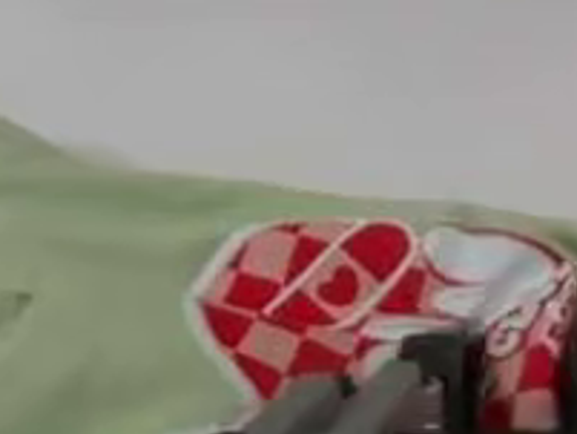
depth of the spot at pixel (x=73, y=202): 12 inches
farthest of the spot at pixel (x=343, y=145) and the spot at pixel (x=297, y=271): the spot at pixel (x=343, y=145)
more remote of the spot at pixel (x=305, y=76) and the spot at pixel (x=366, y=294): the spot at pixel (x=305, y=76)
